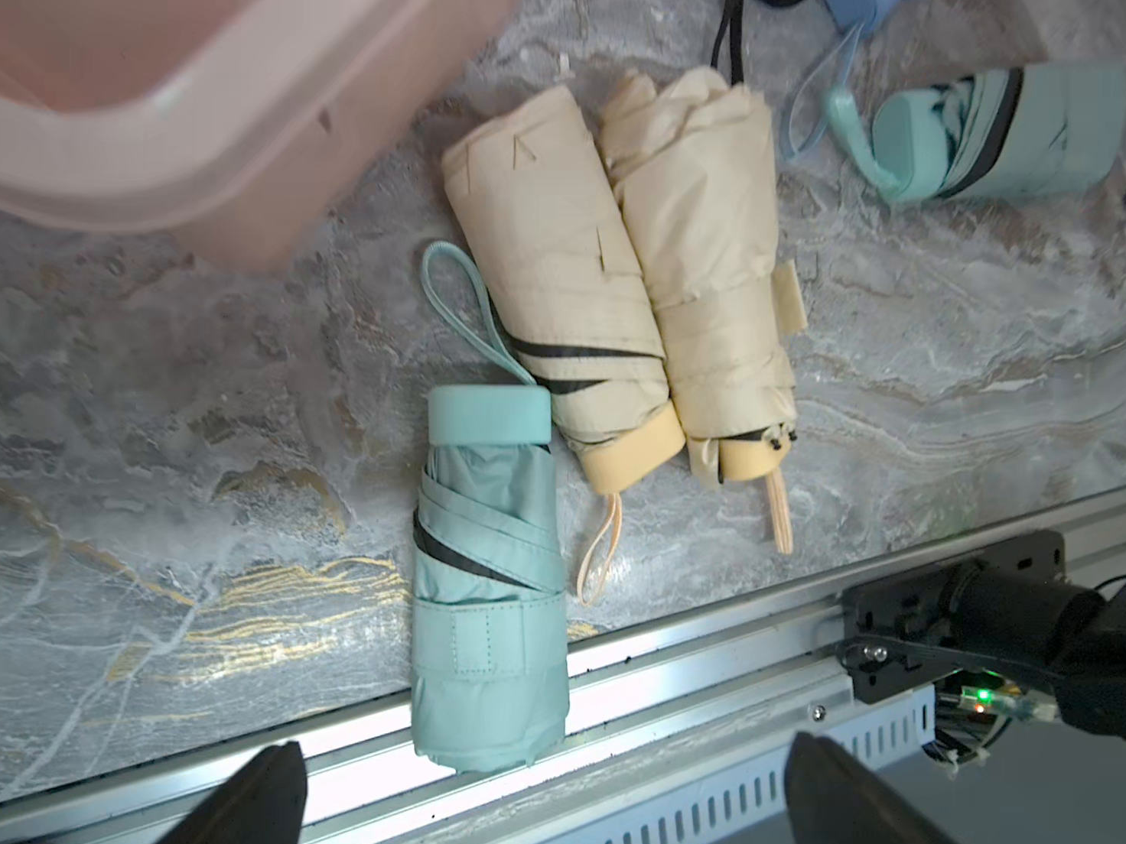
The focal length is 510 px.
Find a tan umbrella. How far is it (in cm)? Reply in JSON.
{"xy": [531, 198], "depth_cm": 19.8}
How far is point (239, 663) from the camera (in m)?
0.218
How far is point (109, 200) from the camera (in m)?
0.078
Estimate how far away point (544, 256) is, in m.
0.203
